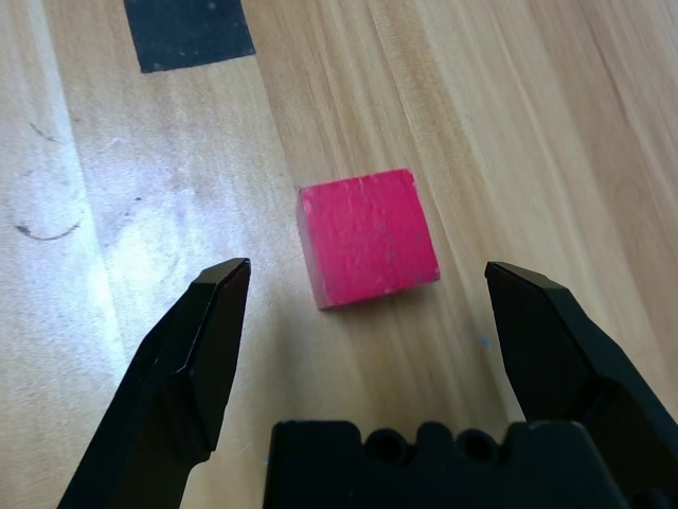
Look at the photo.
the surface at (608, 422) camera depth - 3 inches
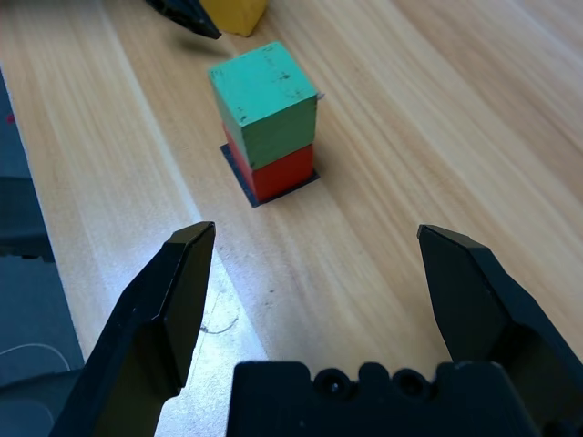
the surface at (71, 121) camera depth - 10 inches
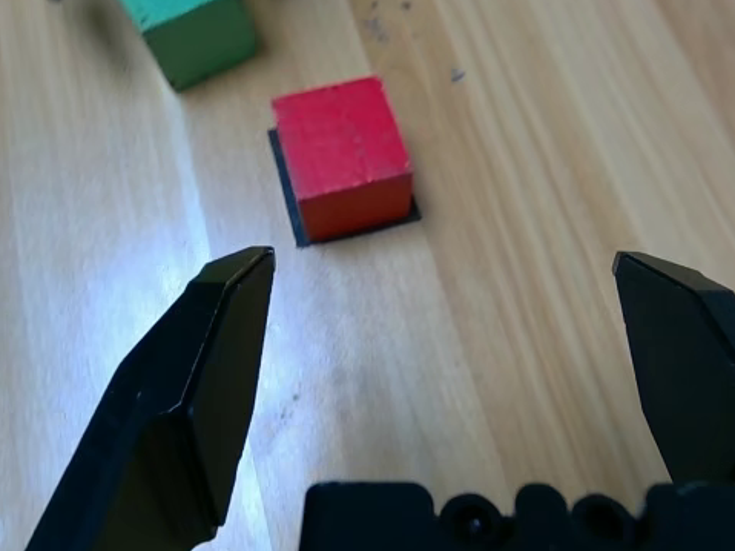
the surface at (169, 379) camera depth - 3 inches
